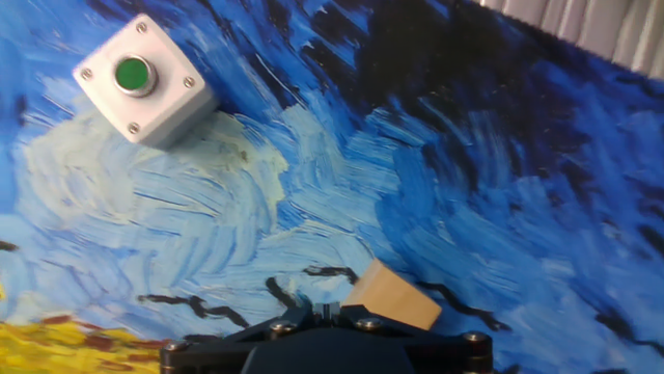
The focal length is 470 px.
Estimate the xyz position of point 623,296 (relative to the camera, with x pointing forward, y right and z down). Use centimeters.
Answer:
(43.0, 26.3, 10.4)

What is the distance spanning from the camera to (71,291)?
0.416 meters

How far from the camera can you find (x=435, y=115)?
42.7 cm

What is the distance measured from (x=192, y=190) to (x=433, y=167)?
0.218m

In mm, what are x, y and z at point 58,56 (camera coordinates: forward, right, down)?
(418, -246, -112)

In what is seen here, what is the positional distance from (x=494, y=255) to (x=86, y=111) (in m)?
0.387

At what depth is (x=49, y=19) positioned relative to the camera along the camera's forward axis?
1.371ft

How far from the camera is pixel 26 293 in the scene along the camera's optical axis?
1.360ft

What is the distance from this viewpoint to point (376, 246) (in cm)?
42.4

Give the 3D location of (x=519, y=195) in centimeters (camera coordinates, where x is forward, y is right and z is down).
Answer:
(42.8, 16.7, 1.2)

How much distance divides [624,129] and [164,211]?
1.390 feet

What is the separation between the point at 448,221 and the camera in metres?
0.426

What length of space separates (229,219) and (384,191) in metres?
0.142

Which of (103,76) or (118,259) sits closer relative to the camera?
(103,76)

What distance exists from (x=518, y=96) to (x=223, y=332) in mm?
341

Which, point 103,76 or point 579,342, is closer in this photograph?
point 103,76

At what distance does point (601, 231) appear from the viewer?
1.410ft

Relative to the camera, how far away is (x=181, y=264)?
41.9cm

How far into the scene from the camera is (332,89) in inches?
16.72

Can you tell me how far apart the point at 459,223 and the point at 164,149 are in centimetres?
26.8
